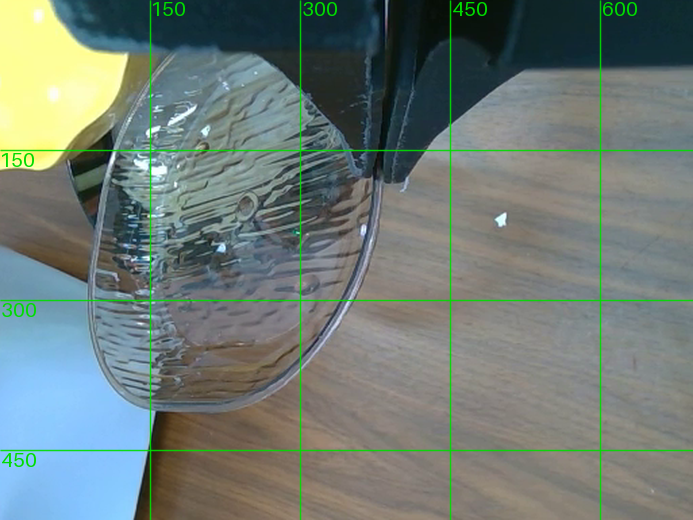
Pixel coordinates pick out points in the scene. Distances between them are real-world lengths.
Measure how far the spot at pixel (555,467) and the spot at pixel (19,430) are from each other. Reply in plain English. It's about 25.1 cm.
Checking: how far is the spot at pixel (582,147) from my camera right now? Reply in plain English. About 25.4 cm.
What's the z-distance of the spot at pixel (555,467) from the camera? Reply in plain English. 26.2 cm or so.
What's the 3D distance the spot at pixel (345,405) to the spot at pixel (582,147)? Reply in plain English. roughly 19.0 cm
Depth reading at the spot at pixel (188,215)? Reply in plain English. About 19.2 cm.
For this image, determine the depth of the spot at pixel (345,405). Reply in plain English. The spot at pixel (345,405) sits about 30.9 cm away.
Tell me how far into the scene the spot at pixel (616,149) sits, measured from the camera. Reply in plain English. The spot at pixel (616,149) sits about 24.8 cm away.
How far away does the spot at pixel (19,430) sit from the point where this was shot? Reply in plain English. It's roughly 22.7 cm from the lens.
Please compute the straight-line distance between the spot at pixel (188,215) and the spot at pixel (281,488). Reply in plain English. Close to 20.9 cm.
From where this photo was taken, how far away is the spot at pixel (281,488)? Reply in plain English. Roughly 32.7 cm from the viewpoint.
